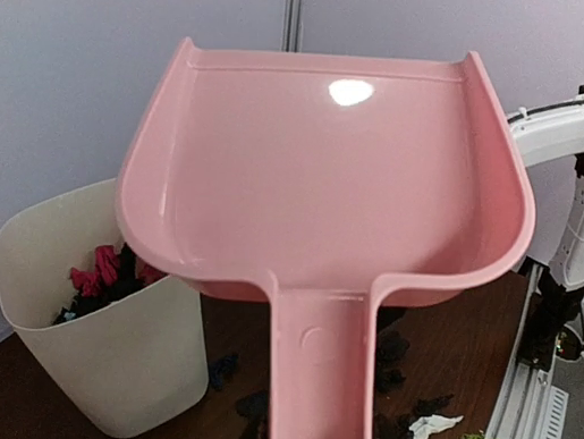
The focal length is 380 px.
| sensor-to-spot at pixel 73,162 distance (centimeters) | 58.3 |
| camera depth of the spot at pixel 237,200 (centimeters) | 14.3 |
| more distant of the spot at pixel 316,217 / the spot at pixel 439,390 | spot at pixel 439,390 |
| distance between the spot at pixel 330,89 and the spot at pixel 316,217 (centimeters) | 6.1 |
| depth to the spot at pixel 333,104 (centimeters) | 15.7 |
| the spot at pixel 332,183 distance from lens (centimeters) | 14.4 |
